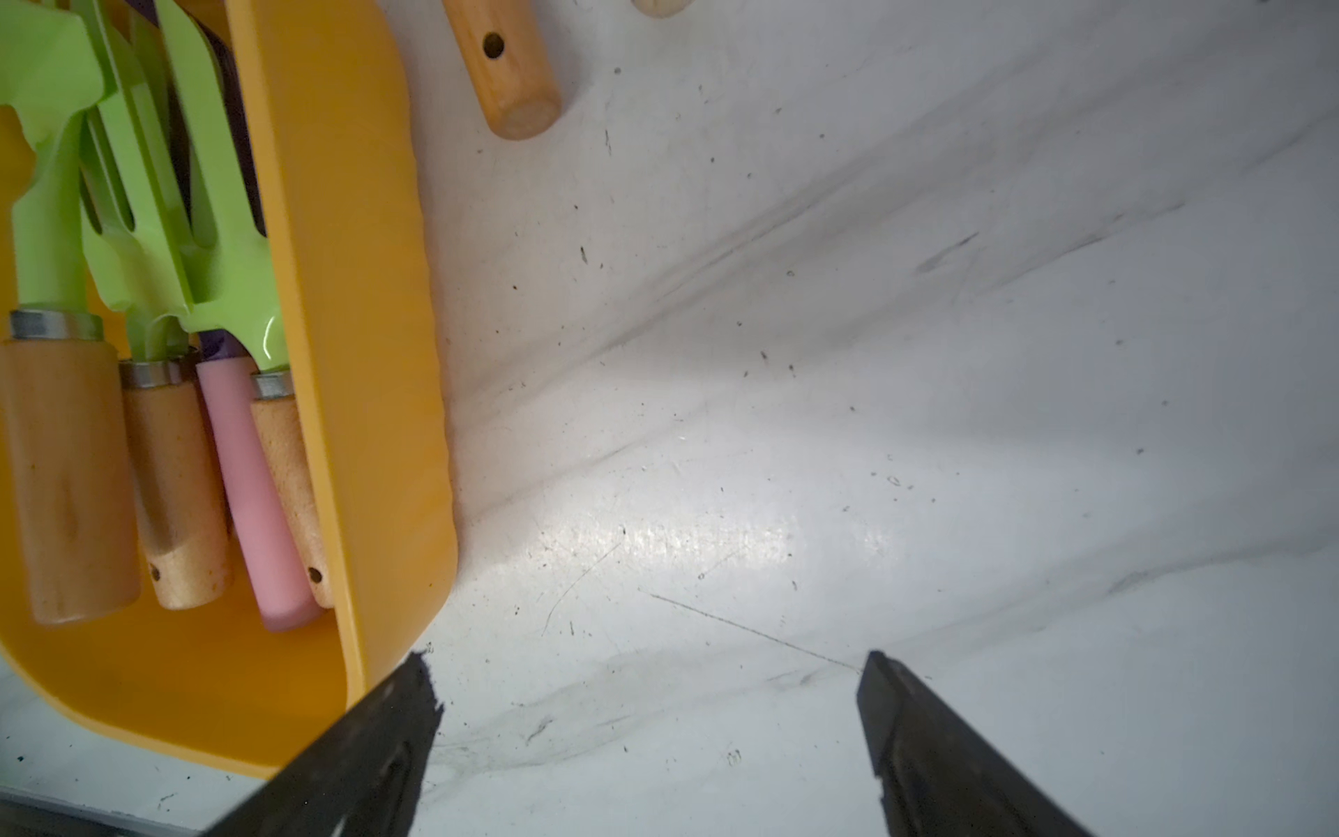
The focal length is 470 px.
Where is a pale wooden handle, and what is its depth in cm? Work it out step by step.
Location: (499, 39)
Endpoints: (470, 74), (545, 47)
Size in the image = √((545 − 470)² + (74 − 47)²) = 80 px
Actual size ≈ 2.1 cm
Depth = focal length × actual size ÷ size in the image = 470 × 2.1 ÷ 80 = 12.3 cm
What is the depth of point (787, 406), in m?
0.150
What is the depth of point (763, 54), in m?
0.129
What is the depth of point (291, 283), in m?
0.102
